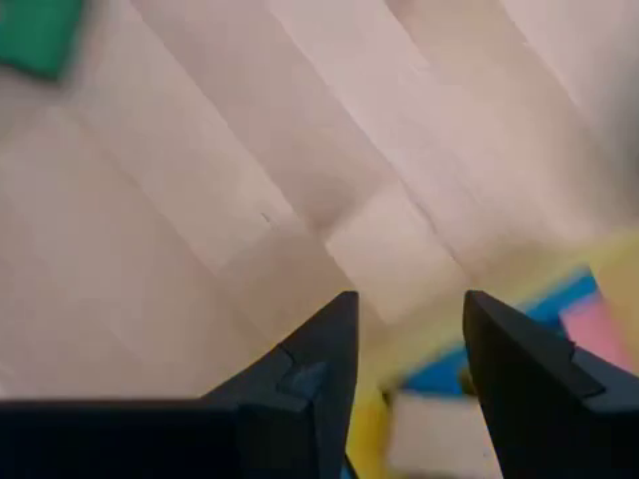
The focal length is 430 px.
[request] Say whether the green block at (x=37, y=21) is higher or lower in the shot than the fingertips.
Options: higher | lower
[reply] higher
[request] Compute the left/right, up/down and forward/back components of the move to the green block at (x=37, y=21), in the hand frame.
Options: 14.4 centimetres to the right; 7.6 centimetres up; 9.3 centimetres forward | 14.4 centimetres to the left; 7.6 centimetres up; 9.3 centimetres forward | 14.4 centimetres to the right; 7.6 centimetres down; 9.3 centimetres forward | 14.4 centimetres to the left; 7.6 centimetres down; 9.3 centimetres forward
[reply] 14.4 centimetres to the left; 7.6 centimetres up; 9.3 centimetres forward
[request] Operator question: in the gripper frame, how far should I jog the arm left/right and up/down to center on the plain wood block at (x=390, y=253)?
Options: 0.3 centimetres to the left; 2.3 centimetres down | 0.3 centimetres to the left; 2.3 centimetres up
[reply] 0.3 centimetres to the left; 2.3 centimetres down
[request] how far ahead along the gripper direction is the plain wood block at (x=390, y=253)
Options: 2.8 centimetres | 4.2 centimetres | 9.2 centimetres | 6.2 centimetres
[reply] 9.2 centimetres
